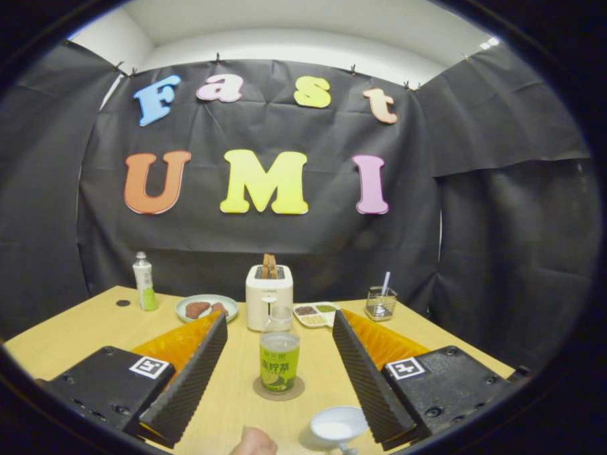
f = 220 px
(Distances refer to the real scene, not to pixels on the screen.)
Between the point at (377, 290) and the point at (295, 367), the distance is 449 millimetres.
From the viewpoint of this photo, the point at (295, 367) is 262 millimetres away.
Of the point at (223, 80) and the point at (396, 104), the one nearer the lens is the point at (223, 80).
The scene depth at the point at (420, 283) is 948 millimetres.
Measured point to point, the point at (127, 228) and the point at (229, 169) are 506 millimetres apart.
